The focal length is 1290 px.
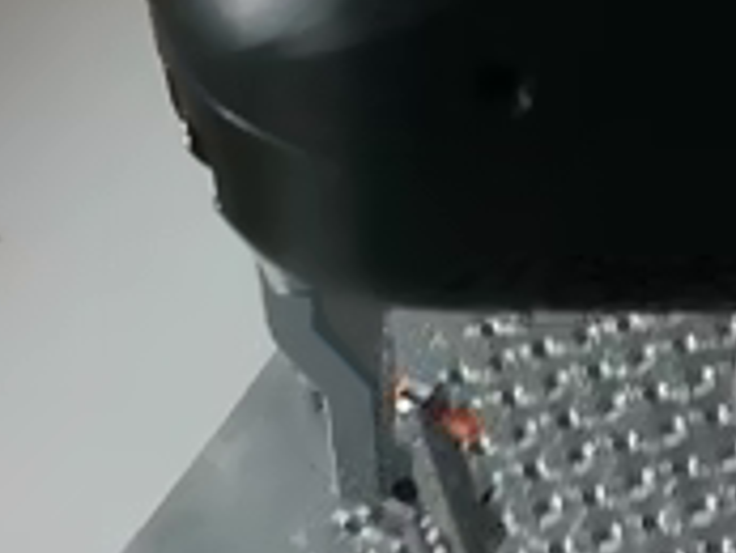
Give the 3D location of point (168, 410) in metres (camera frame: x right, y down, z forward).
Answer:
(-0.205, 0.138, 1.340)

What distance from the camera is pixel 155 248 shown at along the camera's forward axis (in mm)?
1484

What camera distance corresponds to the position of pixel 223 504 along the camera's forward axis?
0.401 m

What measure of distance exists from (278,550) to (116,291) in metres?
1.101

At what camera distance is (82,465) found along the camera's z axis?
1.321 metres

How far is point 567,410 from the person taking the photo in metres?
0.392

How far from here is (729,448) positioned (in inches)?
14.60

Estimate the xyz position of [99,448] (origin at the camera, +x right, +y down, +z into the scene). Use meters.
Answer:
(-0.271, 0.176, 1.329)

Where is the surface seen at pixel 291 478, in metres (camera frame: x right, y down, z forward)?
(-0.024, 0.063, 0.401)

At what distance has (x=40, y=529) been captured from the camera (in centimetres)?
128.4

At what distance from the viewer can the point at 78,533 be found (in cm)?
127.2

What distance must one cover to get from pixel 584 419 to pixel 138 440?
992 mm

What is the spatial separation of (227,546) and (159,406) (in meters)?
0.970

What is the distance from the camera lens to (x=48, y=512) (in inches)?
51.02

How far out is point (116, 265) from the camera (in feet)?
4.861
